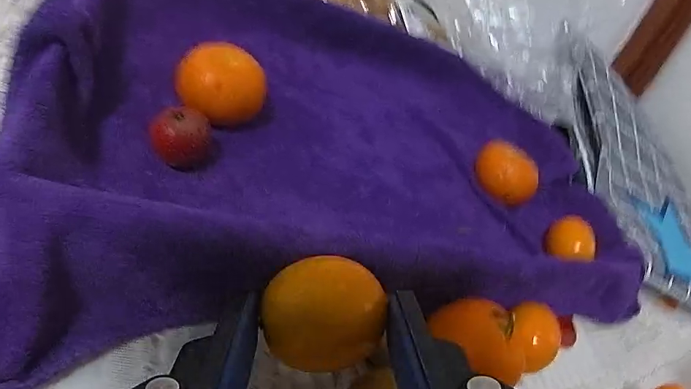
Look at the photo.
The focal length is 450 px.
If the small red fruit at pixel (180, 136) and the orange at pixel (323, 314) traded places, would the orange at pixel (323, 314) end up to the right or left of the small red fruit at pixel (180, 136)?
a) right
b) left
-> b
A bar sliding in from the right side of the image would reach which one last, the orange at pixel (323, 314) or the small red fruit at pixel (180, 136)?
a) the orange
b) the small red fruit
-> b
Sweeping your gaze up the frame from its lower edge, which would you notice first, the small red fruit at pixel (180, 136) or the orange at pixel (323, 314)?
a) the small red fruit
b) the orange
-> b
